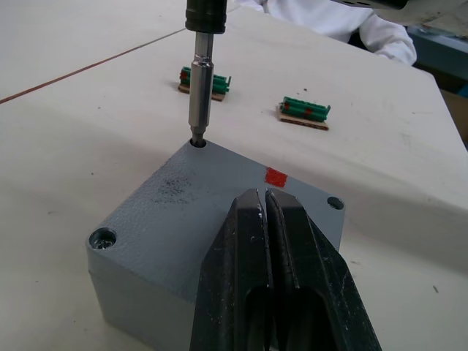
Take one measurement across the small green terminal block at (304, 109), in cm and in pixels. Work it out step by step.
Actual size: about 5.0 cm
Edge pixels: (279, 104), (327, 114)
Size in pixels = sqrt((327 - 279)^2 + (114 - 104)^2) = 49 px
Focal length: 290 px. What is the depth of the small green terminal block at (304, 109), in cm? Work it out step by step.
Depth = focal length * actual size / size in pixels = 290 * 5.0 / 49 = 29.6 cm
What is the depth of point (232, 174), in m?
0.12
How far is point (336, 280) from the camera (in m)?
0.06
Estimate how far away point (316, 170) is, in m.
0.23
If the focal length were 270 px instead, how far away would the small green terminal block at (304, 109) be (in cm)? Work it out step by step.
Depth = focal length * actual size / size in pixels = 270 * 5.0 / 49 = 27.6 cm
